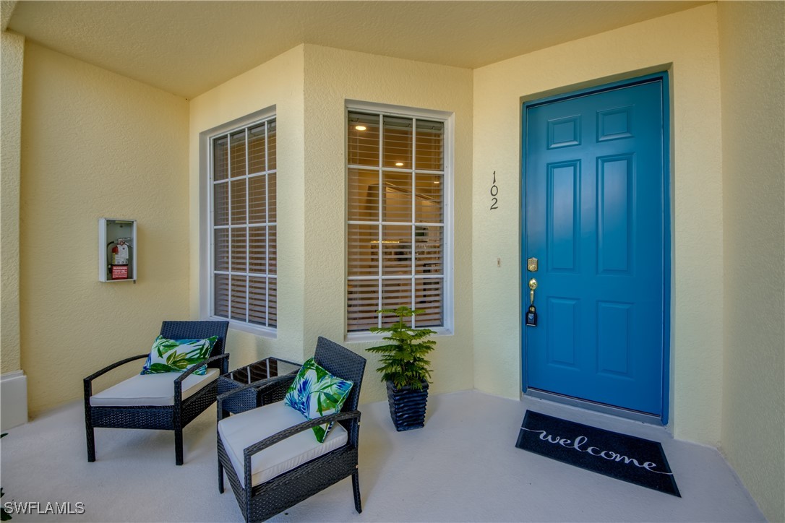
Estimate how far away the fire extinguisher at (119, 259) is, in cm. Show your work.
Opposite edges: (120, 238), (120, 280)
Actual size ≈ 37.1 cm
Apparent size = 280 - 238 = 42 px
Focal length ≈ 340 px
Distance from the camera = focal length * actual size / apparent size = 340 * 37.1 / 42 = 300.3 cm
